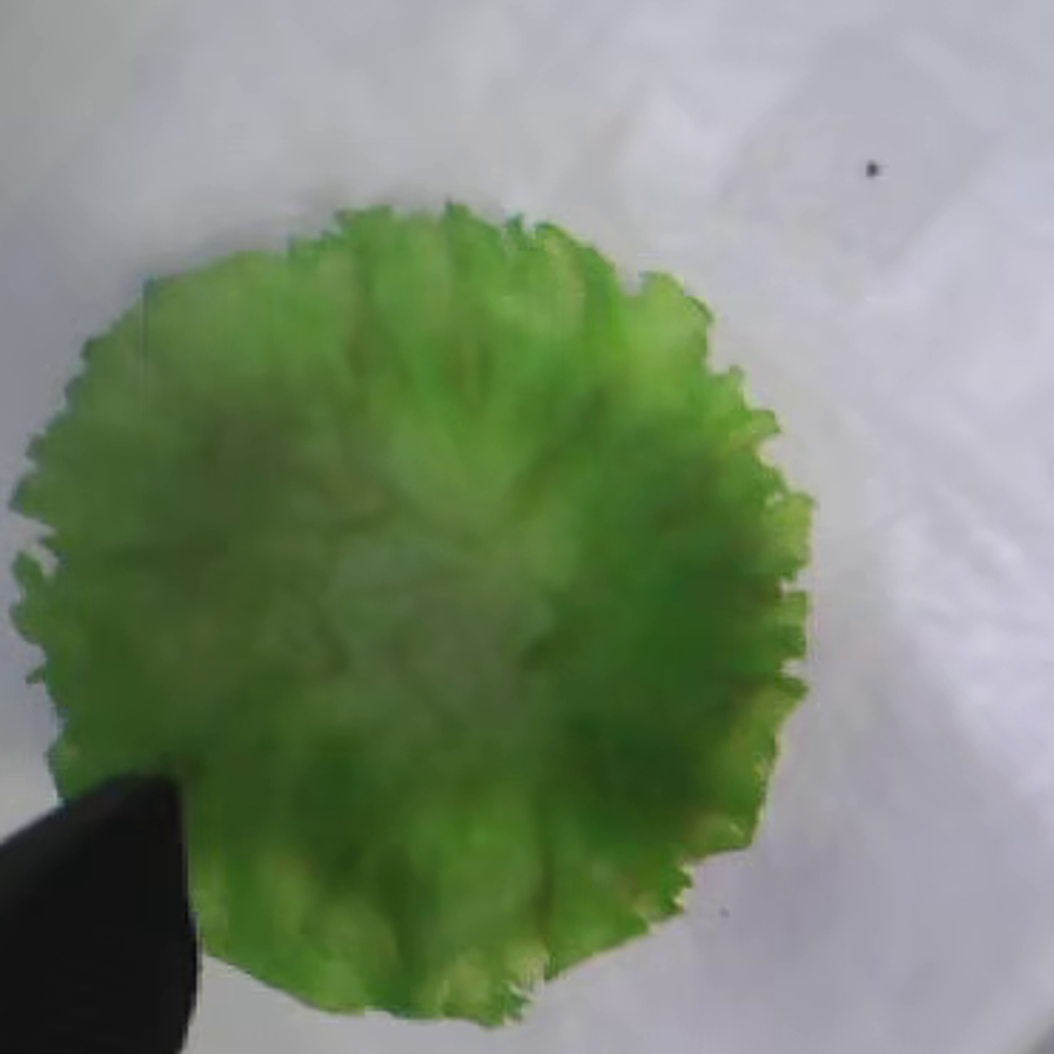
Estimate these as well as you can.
Question: the lettuce near [414, 602] how wide
Measure in centimeters. No need to be exact. Tell me briefly.
Answer: Measured across, the lettuce near [414, 602] comes to 12 cm.

Question: What's the distance from my viewpoint to the lettuce near [414, 602]? Measure in centimeters. No need to be exact. Tell me briefly.
Answer: The z-distance from the camera to the lettuce near [414, 602] is 20 cm.

